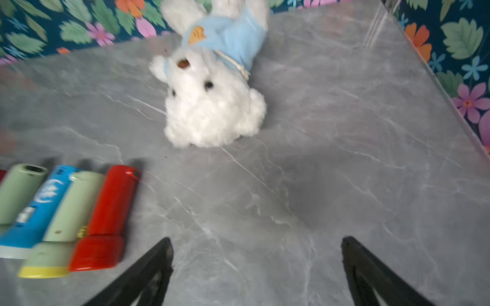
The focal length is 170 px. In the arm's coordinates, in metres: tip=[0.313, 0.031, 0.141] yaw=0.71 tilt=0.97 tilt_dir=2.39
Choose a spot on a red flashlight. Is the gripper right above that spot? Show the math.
Red flashlight: at (97, 254)
Going straight down, the gripper lands at: (269, 247)
Error right in the picture: about -0.197 m
Error up in the picture: about -0.009 m
Picture right, in the arm's axes = (cos(yaw), sin(yaw)) = (cos(0.71), sin(0.71)) = (0.758, 0.652)
Picture up, in the arm's axes = (-sin(yaw), cos(yaw)) = (-0.652, 0.758)
Move = error right * picture right + error up * picture up = -0.197 * (0.758, 0.652) + (-0.009) * (-0.652, 0.758) = (-0.143, -0.135) m
Target = tip + move = (0.313, 0.031) + (-0.143, -0.135) = (0.170, -0.104) m
Length of the move = sqrt((-0.143)^2 + (-0.135)^2) = 0.197 m
Lined up (within 0.02 m)? 0.197 >= 0.02, so no
